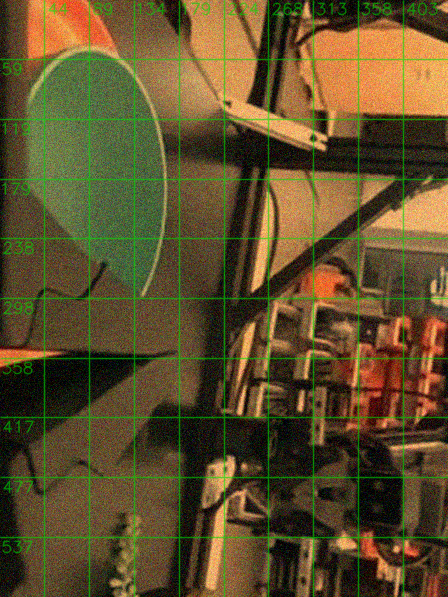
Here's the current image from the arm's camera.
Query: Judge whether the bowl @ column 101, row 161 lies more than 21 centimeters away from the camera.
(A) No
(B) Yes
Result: B
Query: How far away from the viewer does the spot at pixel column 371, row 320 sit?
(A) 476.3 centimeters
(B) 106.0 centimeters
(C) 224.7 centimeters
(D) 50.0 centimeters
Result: C
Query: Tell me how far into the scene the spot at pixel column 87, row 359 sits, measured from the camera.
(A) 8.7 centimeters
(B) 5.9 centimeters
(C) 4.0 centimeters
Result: A
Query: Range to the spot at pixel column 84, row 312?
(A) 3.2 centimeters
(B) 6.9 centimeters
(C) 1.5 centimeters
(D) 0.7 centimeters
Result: B
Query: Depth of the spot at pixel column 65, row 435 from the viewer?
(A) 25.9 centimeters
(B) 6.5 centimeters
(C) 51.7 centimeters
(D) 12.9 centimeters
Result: B
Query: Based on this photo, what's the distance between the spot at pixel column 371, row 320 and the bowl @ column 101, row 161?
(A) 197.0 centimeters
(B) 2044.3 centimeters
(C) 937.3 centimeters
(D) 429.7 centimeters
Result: A
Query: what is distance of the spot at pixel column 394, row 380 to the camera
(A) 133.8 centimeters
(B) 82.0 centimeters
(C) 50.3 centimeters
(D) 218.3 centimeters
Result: D
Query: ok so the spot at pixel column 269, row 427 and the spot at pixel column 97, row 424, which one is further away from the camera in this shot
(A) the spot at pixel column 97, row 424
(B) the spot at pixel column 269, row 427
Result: B
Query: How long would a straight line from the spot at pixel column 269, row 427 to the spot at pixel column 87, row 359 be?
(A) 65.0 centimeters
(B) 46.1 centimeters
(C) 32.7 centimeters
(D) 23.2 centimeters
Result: A
